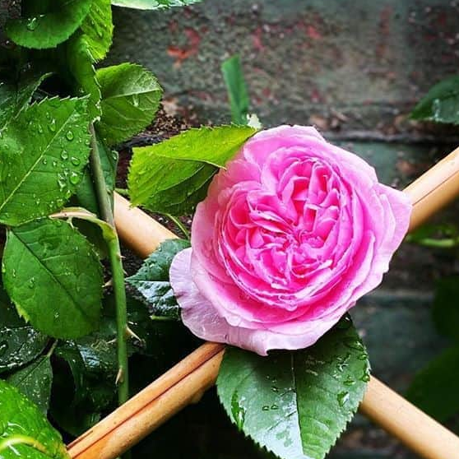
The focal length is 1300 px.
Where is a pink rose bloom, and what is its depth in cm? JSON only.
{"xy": [285, 243], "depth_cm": 43.8}
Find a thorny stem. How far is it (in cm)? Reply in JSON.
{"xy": [118, 326], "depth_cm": 46.3}
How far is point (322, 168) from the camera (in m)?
0.44
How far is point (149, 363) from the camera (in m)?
0.49
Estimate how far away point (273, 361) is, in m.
0.44
